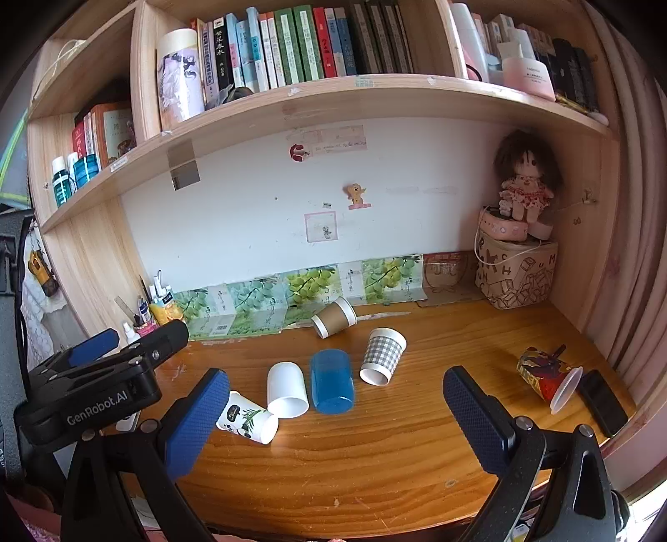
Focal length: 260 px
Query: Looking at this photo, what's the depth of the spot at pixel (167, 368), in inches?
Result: 20.6
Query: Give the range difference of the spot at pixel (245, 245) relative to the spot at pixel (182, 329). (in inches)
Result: 18.0
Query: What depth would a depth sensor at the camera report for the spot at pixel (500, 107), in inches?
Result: 9.5
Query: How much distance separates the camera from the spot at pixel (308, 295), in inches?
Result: 26.4
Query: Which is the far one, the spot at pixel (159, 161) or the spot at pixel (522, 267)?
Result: spot at pixel (522, 267)
